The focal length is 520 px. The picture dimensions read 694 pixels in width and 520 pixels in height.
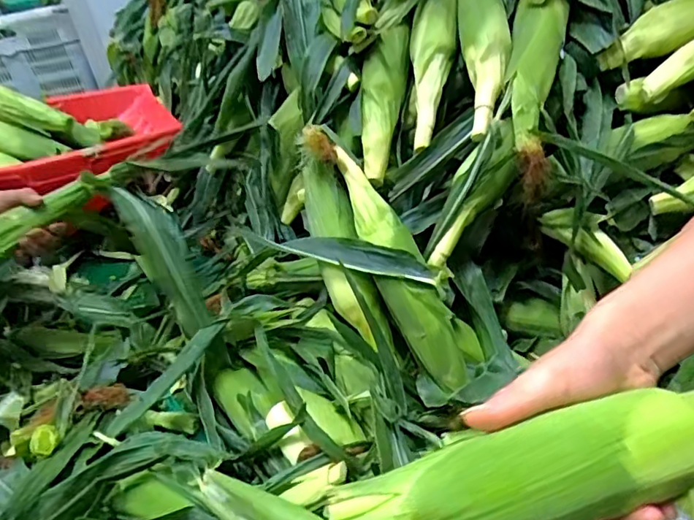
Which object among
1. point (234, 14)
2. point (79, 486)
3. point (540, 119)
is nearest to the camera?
point (79, 486)

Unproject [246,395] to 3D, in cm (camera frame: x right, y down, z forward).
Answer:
(-11.4, 15.3, 59.4)

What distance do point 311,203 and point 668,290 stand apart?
0.422 m

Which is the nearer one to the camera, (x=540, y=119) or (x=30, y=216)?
(x=540, y=119)

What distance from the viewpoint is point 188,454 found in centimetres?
50.7

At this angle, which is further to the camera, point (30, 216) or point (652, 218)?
point (30, 216)

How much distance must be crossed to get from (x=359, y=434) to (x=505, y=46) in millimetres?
467

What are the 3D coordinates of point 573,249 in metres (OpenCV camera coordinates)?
(0.251, -0.012, 0.582)

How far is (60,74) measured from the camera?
1808 mm

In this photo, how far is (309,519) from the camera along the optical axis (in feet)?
1.467

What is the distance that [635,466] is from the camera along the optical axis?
0.249 metres

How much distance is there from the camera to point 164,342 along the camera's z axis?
74.6 centimetres

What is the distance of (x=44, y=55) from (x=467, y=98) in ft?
5.316

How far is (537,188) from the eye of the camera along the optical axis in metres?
0.535

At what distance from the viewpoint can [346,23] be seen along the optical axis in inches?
25.89

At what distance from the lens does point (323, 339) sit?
0.613 meters

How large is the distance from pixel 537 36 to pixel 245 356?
50.8 centimetres

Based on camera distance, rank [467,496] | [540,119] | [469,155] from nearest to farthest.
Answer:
[467,496], [540,119], [469,155]

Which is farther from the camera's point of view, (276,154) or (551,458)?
(276,154)

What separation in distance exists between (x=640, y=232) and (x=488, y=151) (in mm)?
206

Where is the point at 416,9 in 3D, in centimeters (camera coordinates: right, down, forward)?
(8.7, -31.5, 66.1)

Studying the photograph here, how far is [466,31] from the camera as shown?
645 millimetres

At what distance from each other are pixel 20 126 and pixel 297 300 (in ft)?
2.276
